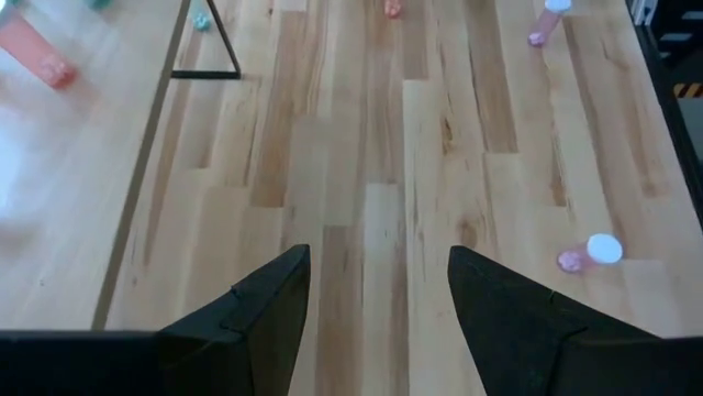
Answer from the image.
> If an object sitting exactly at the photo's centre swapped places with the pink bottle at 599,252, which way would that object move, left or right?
right
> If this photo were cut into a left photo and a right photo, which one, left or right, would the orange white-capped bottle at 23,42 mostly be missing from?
right
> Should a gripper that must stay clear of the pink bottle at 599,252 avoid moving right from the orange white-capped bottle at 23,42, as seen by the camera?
yes
